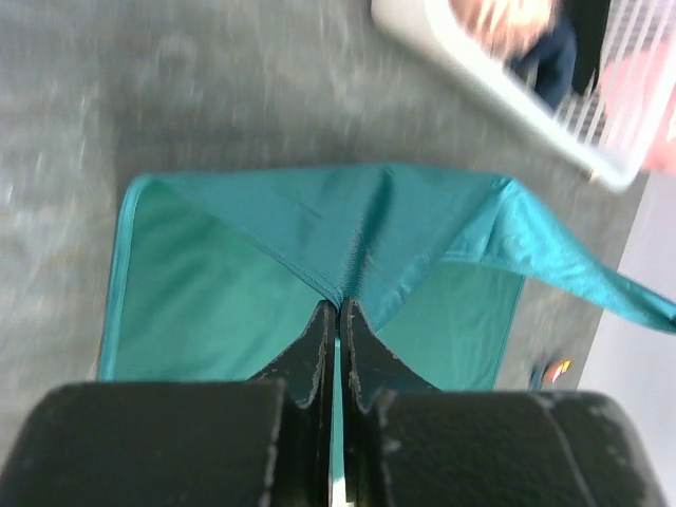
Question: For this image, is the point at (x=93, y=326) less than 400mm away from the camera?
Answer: Yes.

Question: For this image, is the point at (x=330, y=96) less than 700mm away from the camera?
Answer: Yes.

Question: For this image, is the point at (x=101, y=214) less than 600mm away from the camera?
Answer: Yes.

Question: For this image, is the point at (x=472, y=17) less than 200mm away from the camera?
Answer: No.

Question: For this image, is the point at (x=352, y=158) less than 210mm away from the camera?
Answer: No.

